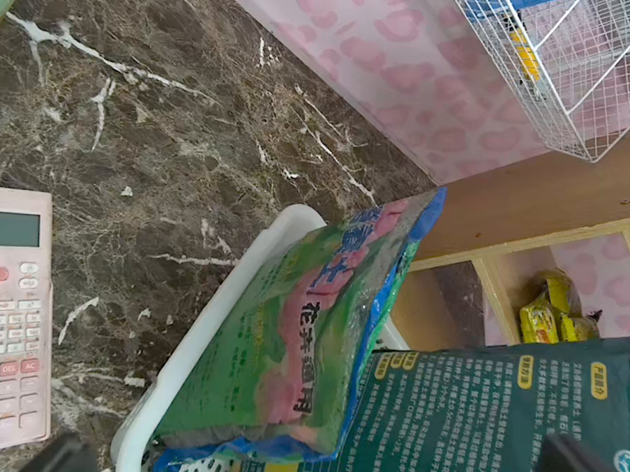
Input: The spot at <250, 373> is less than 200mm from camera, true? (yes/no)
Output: no
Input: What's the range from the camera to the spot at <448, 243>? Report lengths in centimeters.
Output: It's 59.6cm away.
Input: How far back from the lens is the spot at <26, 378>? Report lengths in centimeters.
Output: Approximately 32.2cm.
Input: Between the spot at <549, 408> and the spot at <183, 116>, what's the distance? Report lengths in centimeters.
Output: It's about 39.4cm.
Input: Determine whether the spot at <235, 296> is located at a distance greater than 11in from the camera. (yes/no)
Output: yes
